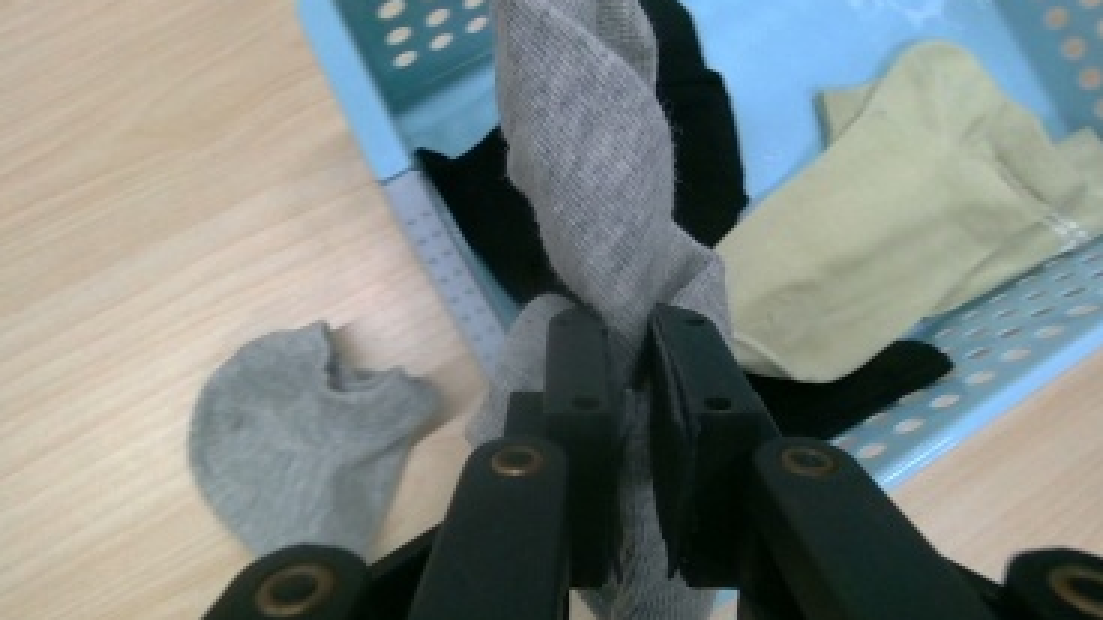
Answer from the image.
To set a cup down as far from the light grey knitted sock at [304, 423] as possible, which side of the image should it go on, left or right?
Right.

Which border of the frame, left or right, lies nearest the perforated blue plastic basket at [807, 22]?
Right.

